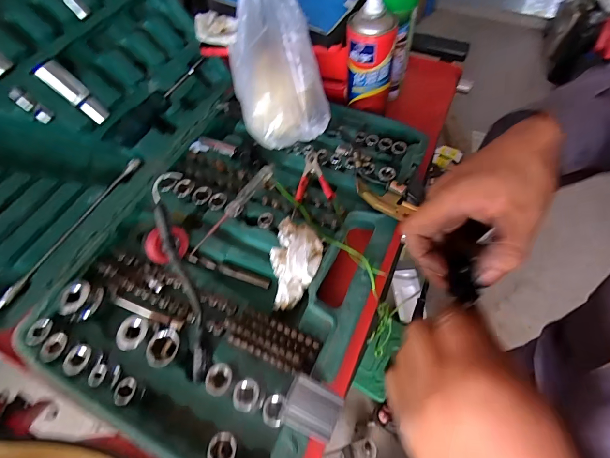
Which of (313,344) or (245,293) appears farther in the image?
(245,293)

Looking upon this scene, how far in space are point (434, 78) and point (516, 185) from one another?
0.427m

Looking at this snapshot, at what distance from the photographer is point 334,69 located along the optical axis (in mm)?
480

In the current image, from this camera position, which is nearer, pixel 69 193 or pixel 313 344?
pixel 313 344

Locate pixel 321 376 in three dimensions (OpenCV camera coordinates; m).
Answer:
(0.017, 0.137, 0.310)

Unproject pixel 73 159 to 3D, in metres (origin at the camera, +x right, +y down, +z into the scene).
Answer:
(-0.288, -0.088, 0.422)

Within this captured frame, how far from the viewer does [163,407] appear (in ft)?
1.095

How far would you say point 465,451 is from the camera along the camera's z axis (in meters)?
0.164

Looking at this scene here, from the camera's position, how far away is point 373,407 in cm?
119.0

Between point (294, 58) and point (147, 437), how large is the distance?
1.275ft

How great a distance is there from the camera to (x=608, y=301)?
22.3 centimetres

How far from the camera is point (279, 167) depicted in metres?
0.452

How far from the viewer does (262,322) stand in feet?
1.131

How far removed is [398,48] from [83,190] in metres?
0.466

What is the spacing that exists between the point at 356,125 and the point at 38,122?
1.278 feet

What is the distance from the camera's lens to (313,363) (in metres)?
0.321

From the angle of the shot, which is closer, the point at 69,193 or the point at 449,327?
the point at 449,327

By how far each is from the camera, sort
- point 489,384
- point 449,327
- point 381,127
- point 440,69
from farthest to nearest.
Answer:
point 440,69 > point 381,127 > point 449,327 > point 489,384

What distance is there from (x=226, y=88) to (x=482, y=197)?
1.434 ft

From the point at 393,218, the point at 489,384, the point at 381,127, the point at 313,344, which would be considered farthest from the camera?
the point at 381,127

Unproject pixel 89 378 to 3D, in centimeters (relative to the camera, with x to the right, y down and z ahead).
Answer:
(-20.3, 14.1, 32.8)

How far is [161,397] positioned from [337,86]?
0.468 meters

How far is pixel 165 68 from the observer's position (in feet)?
1.562
